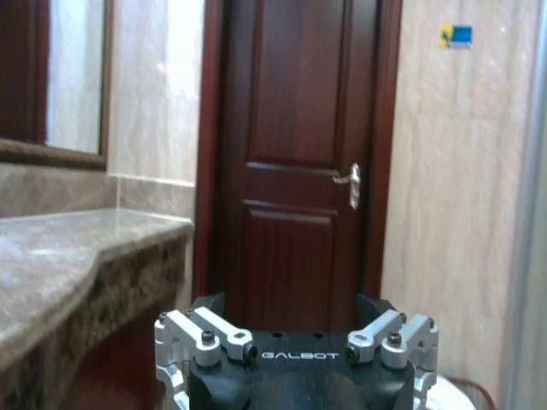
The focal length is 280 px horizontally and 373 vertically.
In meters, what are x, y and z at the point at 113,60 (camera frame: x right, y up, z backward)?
(-0.737, 0.493, -1.224)

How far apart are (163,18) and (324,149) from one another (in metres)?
0.862

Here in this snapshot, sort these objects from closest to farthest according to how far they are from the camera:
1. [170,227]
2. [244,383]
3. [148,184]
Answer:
[244,383], [170,227], [148,184]

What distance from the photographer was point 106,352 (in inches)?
32.34

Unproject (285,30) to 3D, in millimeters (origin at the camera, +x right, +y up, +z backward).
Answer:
(31, 626, -1303)

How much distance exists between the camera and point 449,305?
3.780 feet

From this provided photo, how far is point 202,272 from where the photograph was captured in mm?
1241

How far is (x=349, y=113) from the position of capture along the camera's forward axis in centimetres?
127.9

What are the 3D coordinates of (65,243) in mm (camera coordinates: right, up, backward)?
(-518, -63, -666)

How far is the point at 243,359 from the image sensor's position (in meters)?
0.129

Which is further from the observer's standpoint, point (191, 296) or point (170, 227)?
point (191, 296)

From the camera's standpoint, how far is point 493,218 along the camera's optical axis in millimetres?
1134

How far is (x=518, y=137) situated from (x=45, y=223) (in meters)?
1.710

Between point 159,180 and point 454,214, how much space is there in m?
1.275

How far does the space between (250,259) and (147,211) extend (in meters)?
0.499

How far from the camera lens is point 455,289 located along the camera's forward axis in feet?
3.770

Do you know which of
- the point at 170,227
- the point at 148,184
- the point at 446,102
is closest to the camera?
the point at 170,227

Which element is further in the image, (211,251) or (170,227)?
(211,251)

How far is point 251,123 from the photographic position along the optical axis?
1.321 m

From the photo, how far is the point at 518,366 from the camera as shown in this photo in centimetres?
107.6

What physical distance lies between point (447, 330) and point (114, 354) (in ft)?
4.109

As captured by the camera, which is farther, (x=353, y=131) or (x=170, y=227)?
(x=353, y=131)

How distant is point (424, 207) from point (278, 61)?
0.813m
